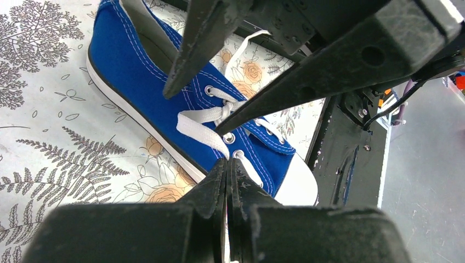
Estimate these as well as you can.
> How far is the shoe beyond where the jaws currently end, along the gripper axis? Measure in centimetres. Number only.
7.6
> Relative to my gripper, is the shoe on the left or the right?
left
